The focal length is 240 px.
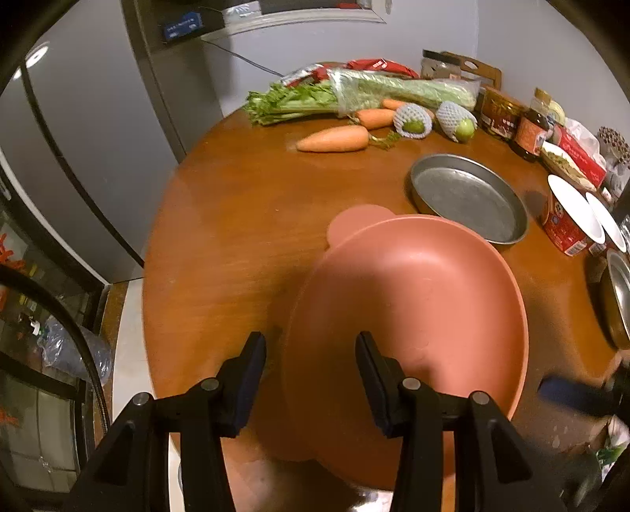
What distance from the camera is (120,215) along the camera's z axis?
74.5 centimetres

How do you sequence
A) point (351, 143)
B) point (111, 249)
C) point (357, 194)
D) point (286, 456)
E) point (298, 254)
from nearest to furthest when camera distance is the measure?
1. point (286, 456)
2. point (298, 254)
3. point (357, 194)
4. point (351, 143)
5. point (111, 249)

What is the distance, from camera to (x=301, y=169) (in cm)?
25.6

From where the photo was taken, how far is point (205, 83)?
801mm

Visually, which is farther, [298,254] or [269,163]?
[269,163]

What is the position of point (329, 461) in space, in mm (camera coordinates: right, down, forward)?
(8, 87, 88)

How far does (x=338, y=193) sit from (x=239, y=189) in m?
0.108

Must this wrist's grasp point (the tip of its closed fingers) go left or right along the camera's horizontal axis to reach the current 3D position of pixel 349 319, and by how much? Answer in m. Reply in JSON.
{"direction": "right", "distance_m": 0.021}

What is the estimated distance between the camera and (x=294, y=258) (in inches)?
7.43

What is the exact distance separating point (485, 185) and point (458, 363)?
226 millimetres

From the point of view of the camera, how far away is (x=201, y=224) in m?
0.223

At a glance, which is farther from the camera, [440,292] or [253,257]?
[253,257]

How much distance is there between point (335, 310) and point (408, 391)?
0.071m

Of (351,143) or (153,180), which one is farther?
(153,180)

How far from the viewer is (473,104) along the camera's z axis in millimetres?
284

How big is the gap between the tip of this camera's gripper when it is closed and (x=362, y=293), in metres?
0.040

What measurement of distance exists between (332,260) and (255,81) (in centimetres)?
130.4

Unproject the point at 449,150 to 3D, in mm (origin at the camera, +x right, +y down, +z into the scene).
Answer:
(198, -181, 275)

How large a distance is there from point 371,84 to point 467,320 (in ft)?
1.141

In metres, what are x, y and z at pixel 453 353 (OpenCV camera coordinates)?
(0.084, 0.047, 0.120)

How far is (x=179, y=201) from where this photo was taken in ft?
0.824

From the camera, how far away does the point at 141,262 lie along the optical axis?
101.3 centimetres

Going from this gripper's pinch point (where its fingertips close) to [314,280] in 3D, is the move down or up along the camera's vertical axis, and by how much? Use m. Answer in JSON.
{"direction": "up", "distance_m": 0.032}

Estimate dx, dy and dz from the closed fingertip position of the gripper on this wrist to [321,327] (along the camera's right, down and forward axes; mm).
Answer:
(5, -6, 1)

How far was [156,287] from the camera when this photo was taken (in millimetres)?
185

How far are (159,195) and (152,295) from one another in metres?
0.741

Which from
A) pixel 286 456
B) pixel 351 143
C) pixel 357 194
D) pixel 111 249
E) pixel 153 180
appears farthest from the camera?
pixel 111 249
